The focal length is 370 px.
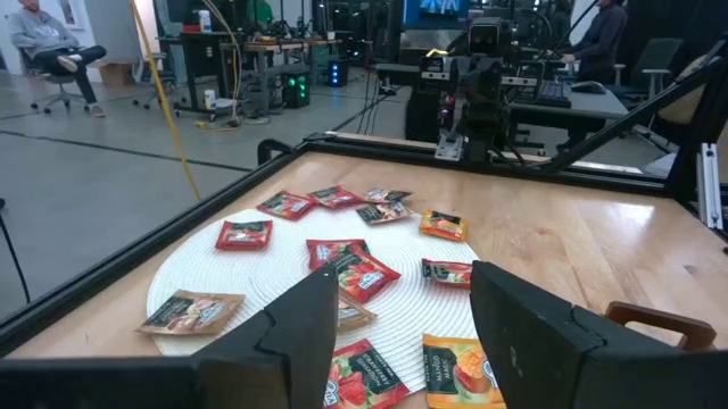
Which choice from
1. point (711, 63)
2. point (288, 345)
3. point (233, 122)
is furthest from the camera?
point (233, 122)

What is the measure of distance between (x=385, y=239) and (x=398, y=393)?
0.768 ft

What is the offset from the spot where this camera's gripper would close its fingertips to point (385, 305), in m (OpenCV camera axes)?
(0.008, 0.078, 0.262)

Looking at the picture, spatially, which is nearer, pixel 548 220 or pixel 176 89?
pixel 548 220

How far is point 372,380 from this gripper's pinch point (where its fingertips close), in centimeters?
21.1

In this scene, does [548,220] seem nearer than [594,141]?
Yes

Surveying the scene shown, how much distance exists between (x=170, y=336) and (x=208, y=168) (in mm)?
2954

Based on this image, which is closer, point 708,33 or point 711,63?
point 711,63

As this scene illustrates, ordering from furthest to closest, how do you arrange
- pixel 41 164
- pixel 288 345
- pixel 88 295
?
pixel 41 164, pixel 88 295, pixel 288 345

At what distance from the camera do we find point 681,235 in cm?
53.4

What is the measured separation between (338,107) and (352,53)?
2.479 ft

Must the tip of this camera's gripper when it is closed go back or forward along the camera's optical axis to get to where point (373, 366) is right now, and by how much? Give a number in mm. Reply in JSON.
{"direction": "forward", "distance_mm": 189}

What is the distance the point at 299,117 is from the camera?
4585mm

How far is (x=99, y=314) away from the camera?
344 mm

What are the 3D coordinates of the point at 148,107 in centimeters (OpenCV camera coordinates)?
(-292.9, -136.8, 489.5)

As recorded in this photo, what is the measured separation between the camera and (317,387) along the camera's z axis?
80 millimetres

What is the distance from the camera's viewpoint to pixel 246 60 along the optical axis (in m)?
4.470

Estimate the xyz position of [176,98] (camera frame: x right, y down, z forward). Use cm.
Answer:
(-252.4, -147.5, 485.5)

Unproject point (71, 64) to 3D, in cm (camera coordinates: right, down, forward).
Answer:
(-339.5, -166.7, 417.8)

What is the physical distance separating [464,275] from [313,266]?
0.554 ft

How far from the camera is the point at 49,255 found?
191.6cm

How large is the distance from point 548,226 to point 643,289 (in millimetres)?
151

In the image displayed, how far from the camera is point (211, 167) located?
3.041m

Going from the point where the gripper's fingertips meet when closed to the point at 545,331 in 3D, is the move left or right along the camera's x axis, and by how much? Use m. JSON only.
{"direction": "right", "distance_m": 0.023}

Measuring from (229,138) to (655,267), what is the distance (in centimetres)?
389.7

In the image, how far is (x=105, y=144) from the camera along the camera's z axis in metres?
3.567

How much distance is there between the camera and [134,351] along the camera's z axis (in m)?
0.307
